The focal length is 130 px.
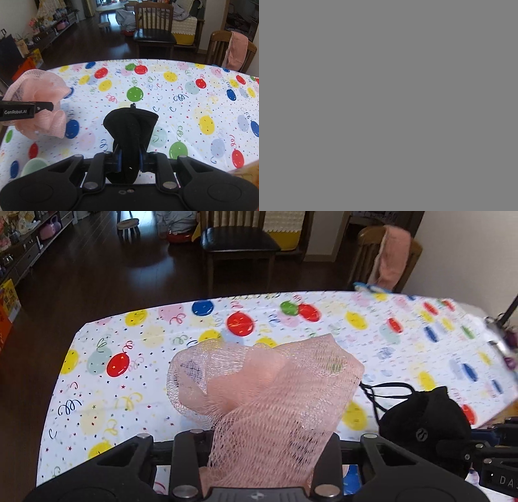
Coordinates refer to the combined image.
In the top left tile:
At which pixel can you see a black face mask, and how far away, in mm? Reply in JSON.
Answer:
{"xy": [130, 126], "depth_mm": 126}

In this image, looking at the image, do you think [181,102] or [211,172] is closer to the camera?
[211,172]

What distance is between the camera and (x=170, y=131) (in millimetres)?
282

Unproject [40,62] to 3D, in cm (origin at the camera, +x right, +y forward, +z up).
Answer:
(-168.2, 204.6, 84.6)

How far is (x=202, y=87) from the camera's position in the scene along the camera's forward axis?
357 millimetres

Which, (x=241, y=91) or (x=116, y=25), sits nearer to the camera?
(x=241, y=91)

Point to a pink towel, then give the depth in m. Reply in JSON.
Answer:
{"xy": [236, 50], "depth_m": 0.672}

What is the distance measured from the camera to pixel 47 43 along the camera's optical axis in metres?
2.333

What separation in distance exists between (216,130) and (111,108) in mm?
268

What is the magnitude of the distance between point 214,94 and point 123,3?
12.020ft

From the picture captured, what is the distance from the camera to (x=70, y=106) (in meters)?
0.353

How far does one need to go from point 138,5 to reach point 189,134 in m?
1.568

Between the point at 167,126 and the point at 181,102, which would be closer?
the point at 167,126

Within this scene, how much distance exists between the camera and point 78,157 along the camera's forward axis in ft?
0.280

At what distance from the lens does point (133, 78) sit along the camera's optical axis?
397mm

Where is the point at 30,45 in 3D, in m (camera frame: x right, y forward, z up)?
(-1.974, 1.937, 1.246)

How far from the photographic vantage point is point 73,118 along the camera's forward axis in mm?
327

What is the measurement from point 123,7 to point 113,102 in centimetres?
310.6

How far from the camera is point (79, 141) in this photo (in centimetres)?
28.6
